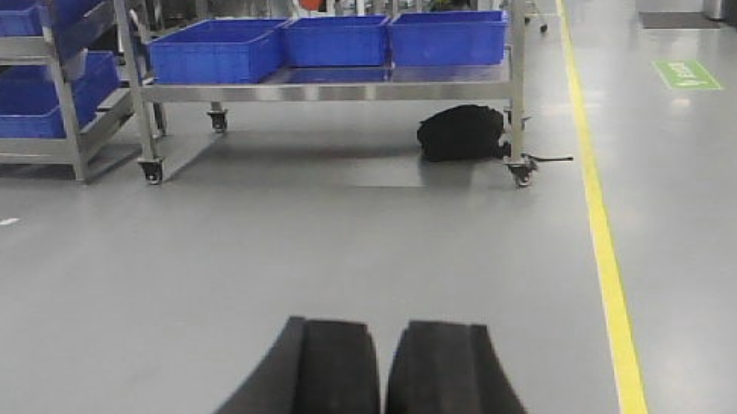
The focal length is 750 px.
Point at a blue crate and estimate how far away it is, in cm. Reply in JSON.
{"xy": [226, 50], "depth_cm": 272.0}
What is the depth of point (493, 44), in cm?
286.8
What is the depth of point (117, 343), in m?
1.826
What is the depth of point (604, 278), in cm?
202.6
